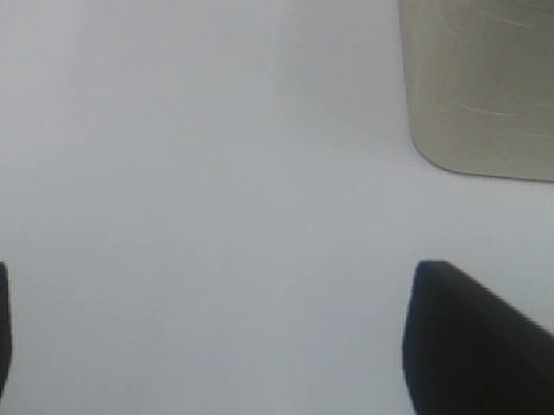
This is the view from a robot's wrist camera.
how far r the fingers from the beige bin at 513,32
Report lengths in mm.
About 276 millimetres.

